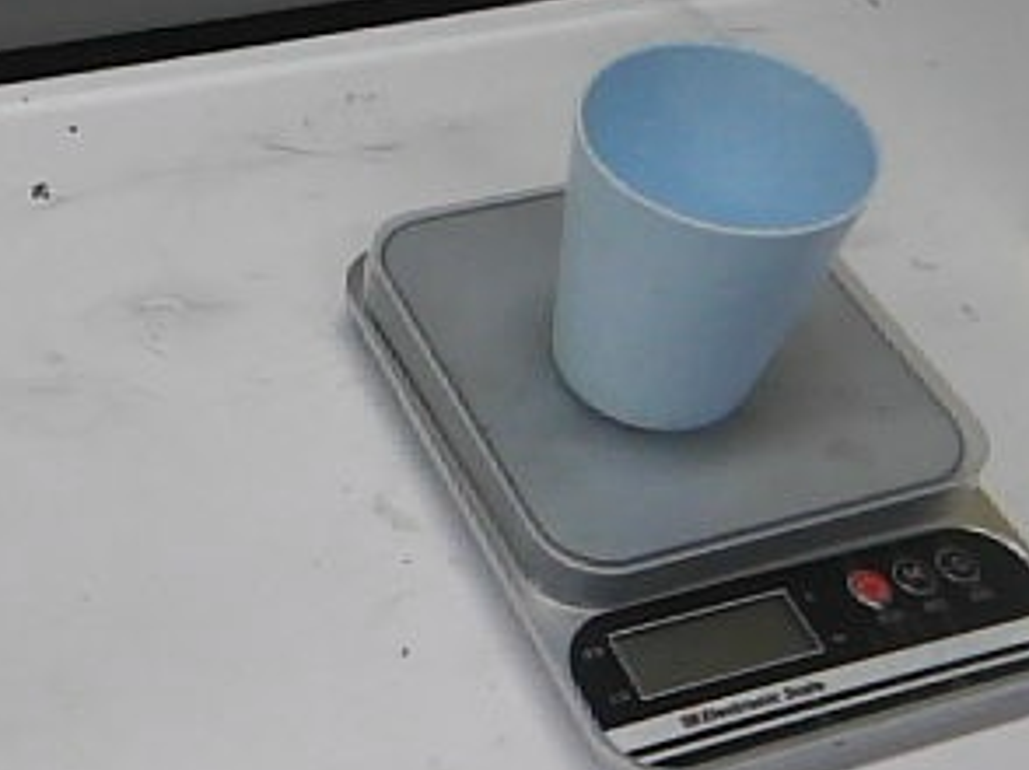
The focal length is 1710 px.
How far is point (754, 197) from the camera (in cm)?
45.5
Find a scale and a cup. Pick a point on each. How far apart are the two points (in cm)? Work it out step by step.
Scale: pixel (778, 593), depth ≈ 45.9 cm
Cup: pixel (722, 169), depth ≈ 45.9 cm
Gap across the image ≈ 11.4 cm
Depth gap = 45.9 - 45.9 = 0.0 cm
Distance = sqrt(gap across the image^2 + depth gap^2) = sqrt(11.4^2 + 0.0^2) = 11.4 cm
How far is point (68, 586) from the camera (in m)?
0.467
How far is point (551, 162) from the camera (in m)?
0.610
